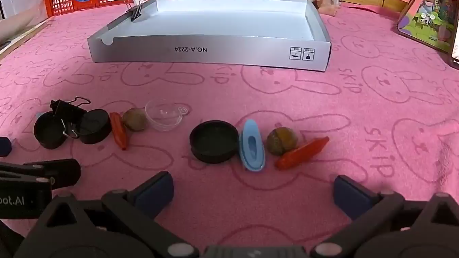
Would you say the walnut is wider than 10mm?
A: No B: Yes
Answer:
B
Of the two, the shallow grey box and the black cap, which one is farther back?
A: the shallow grey box B: the black cap
Answer:
A
open gripper how much for the blue clip near (x=252, y=150)?
A: 35mm B: 17mm
Answer:
B
So how far away from us is the orange stick in this picture?
A: 370mm B: 169mm C: 808mm
Answer:
B
How far does the camera sit from the binder clip near (x=136, y=10)?
A: 248mm B: 369mm
Answer:
B
